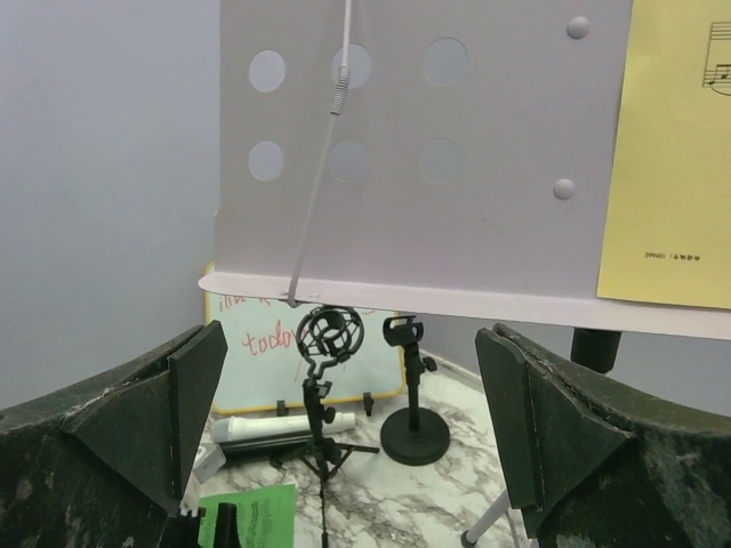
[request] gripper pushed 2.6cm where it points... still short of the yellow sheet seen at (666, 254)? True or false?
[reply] True.
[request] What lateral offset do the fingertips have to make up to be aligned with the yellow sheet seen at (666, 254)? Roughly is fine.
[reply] From here, 0.13m right.
